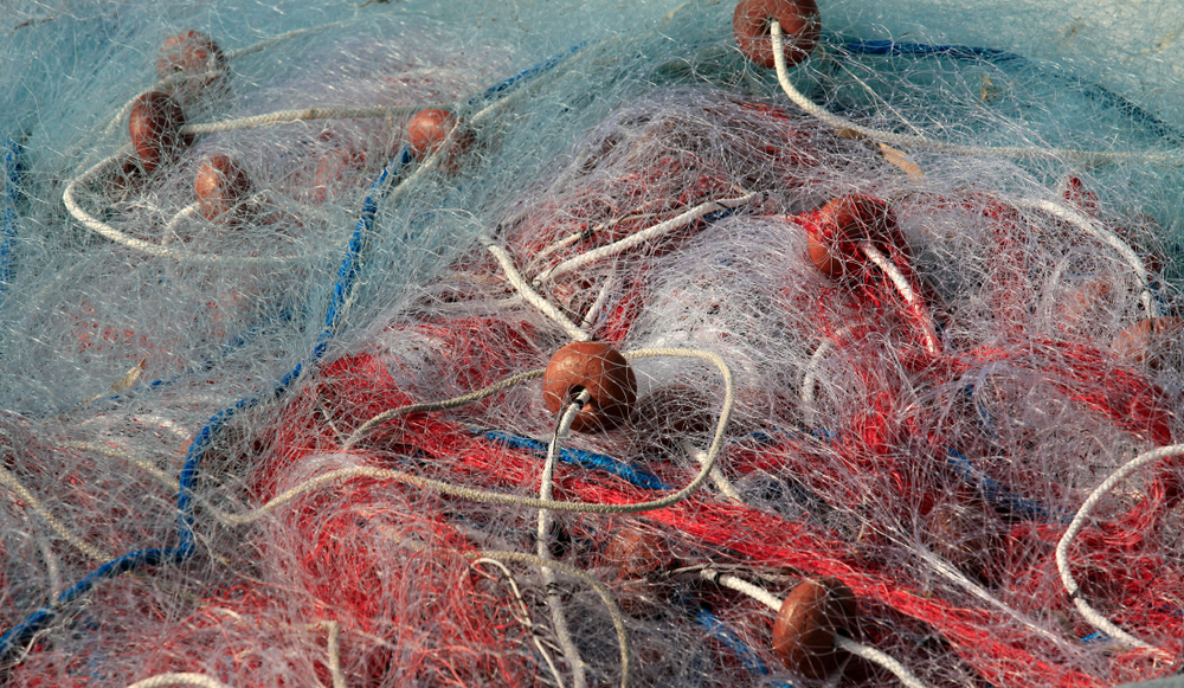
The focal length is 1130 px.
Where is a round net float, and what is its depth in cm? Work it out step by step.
Location: (814, 627)
Edges: (797, 673), (831, 578)
Apparent size = √((831 − 797)² + (673 − 578)²) = 101 px
Physical size ≈ 6.8 cm
Distance = focal length × physical size ÷ apparent size = 1130 × 6.8 ÷ 101 = 76.1 cm
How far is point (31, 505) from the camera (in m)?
0.88
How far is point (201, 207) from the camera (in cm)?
111.7
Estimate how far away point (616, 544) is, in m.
0.84
